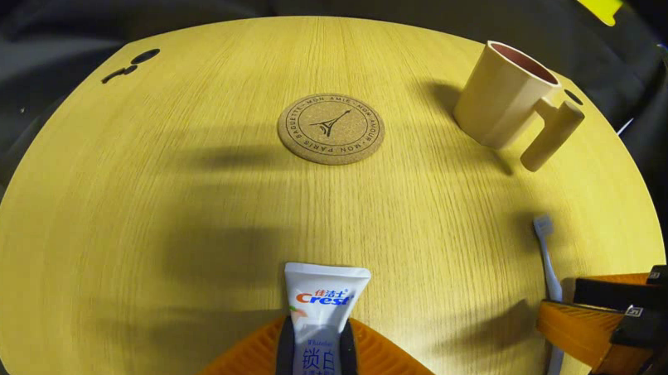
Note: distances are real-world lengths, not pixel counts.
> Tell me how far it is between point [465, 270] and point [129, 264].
around 230 mm
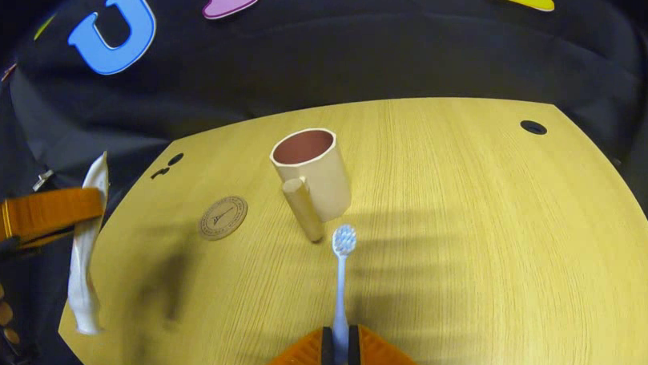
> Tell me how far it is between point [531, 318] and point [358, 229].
around 228 mm
